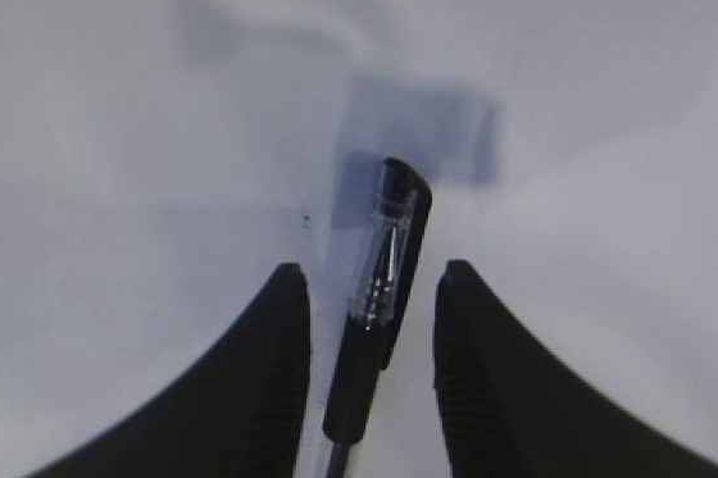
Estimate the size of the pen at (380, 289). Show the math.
Physical size ~ 6.7 cm
Edge pixels: (342, 447), (411, 168)
Apparent size = sqrt((411 - 342)**2 + (447 - 168)**2) = 287 px
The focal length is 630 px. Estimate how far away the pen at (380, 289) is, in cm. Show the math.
Depth = focal length * physical size / apparent size = 630 * 6.7 / 287 = 14.7 cm
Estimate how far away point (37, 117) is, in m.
0.129
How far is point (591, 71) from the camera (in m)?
0.139
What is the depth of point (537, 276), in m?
0.151
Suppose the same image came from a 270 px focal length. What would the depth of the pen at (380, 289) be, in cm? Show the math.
Depth = focal length * physical size / apparent size = 270 * 6.7 / 287 = 6.3 cm
